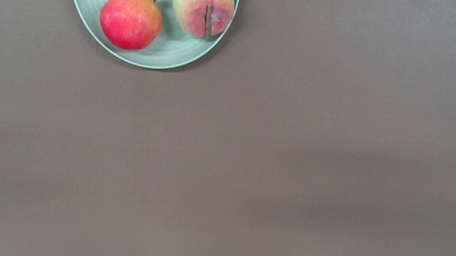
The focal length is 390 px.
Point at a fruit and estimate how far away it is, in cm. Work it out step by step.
Location: (131, 15)
Endpoints: (100, 18), (161, 18)
Size in pixels = 161 - 100 = 61 px
True size: about 7.9 cm
Depth = focal length * true size / size in pixels = 390 * 7.9 / 61 = 50.5 cm
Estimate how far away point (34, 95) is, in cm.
57.8
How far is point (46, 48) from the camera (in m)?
0.56
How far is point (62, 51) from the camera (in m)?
0.56
